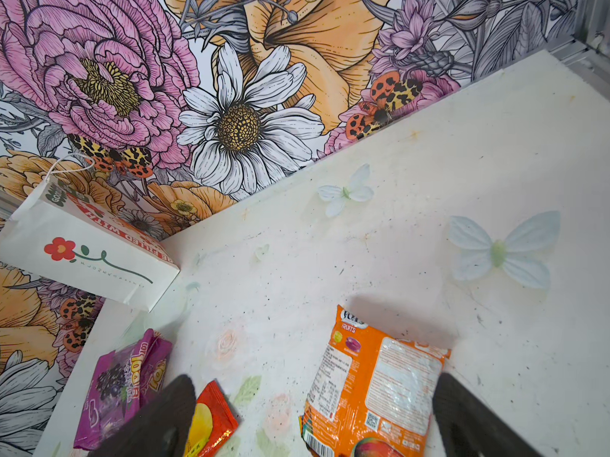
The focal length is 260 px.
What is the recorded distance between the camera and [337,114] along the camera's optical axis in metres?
0.505

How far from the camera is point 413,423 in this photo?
0.213 m

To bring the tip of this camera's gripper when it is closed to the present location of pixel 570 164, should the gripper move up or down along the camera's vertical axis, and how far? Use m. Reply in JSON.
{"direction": "up", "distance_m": 0.122}

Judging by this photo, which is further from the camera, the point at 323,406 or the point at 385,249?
the point at 385,249

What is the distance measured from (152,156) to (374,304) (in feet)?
1.806

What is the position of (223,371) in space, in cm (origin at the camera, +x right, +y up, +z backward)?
(-12.5, -20.8, -39.1)

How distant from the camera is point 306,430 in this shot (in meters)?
0.258

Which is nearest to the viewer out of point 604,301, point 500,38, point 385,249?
point 604,301

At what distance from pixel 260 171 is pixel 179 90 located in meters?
0.208

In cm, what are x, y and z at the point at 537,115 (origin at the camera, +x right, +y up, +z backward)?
(30.6, 13.8, -33.6)

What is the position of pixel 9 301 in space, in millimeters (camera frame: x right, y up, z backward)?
(-713, -165, -634)

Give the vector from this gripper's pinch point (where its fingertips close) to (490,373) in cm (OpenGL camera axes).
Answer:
(17.0, -7.0, -13.4)

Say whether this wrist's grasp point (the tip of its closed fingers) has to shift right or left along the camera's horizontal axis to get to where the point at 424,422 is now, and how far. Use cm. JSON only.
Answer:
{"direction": "right", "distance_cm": 10.4}

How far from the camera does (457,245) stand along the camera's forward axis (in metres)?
0.303

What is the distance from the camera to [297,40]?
418mm

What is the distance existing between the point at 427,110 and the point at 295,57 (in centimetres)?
24.0

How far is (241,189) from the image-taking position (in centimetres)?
65.1

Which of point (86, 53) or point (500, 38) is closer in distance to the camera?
point (500, 38)

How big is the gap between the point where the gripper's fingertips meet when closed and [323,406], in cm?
19.8

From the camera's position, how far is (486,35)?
1.341ft

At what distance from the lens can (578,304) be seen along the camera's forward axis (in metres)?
0.218

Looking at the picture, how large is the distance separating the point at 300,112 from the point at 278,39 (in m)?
0.114

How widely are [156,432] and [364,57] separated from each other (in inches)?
19.72

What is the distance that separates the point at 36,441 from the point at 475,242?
978 millimetres

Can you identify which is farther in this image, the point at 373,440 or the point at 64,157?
the point at 64,157

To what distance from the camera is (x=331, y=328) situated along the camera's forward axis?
0.333m

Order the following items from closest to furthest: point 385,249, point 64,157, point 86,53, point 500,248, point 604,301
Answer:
point 604,301
point 500,248
point 385,249
point 86,53
point 64,157
